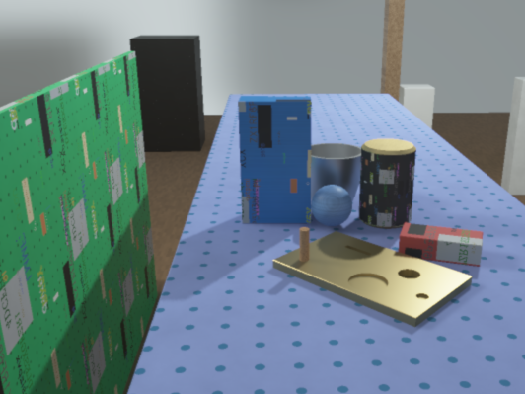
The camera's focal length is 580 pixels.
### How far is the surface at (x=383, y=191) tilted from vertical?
0°.

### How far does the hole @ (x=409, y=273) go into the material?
0.3 inches.

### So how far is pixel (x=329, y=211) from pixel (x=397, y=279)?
6.7 inches.

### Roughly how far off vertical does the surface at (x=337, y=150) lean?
3°.

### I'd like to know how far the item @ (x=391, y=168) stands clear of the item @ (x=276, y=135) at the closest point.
2.7 inches.

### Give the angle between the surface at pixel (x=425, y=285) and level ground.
0°.

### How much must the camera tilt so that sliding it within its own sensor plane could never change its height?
71°.

